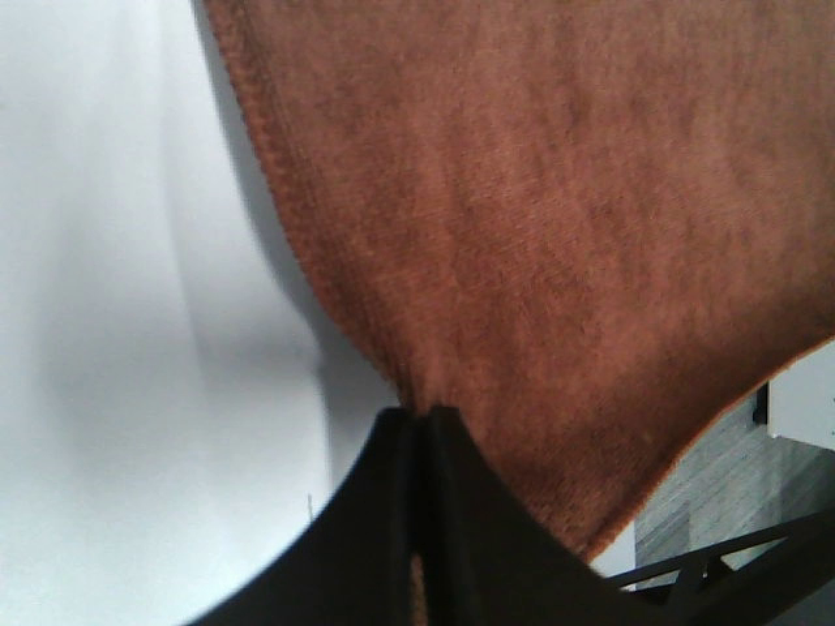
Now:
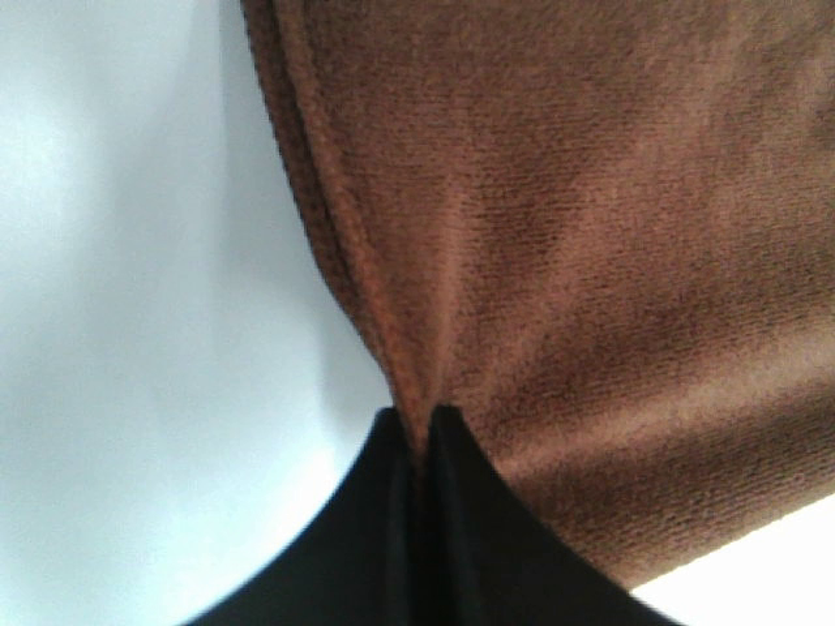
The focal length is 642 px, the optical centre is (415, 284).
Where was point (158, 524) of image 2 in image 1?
out of view
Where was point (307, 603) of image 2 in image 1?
on the gripper
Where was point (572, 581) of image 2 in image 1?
on the gripper
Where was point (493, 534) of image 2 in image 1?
on the gripper
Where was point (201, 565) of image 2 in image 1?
out of view
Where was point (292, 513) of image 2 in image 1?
out of view
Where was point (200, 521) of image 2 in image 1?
out of view
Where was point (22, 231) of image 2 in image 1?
out of view
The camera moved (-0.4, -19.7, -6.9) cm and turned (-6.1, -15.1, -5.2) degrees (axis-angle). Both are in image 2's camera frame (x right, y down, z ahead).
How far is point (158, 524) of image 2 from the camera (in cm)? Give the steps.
In image 1: out of view, so can't triangulate
Estimated depth ≈ 14.2 cm
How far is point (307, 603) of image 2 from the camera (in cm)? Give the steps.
In image 1: it moves with the camera, so can't triangulate
Estimated depth ≈ 6.2 cm
